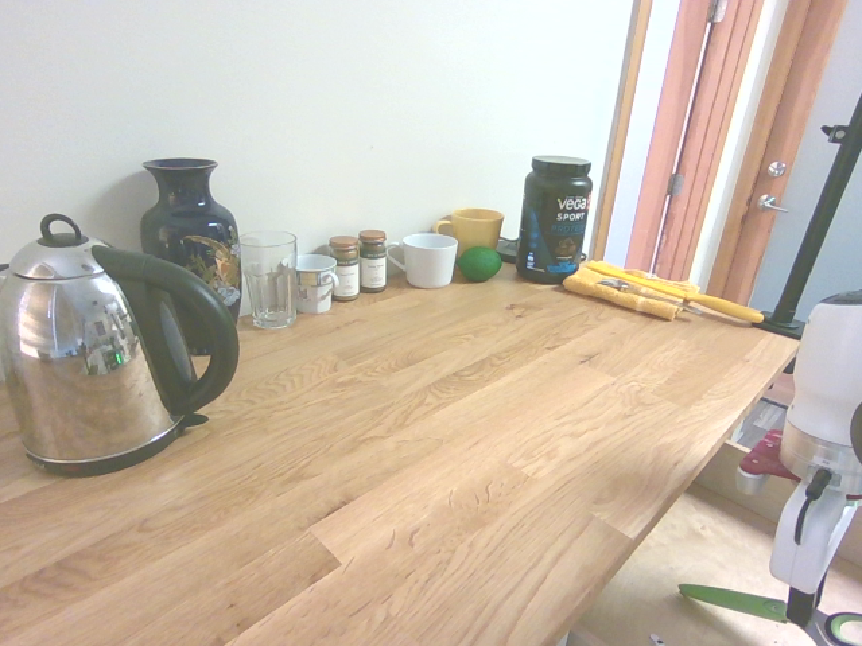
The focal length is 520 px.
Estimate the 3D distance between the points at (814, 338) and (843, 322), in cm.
2.8
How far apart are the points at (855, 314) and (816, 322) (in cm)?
3.2
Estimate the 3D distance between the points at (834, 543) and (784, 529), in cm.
6.1
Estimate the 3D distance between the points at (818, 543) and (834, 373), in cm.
14.4
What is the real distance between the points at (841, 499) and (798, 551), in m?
0.067
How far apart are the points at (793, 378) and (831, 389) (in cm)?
4.1
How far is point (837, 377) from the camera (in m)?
0.447
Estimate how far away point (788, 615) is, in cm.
54.5
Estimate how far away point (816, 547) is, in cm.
43.8
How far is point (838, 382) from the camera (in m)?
0.447
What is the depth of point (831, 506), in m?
0.456
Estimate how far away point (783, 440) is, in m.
0.509
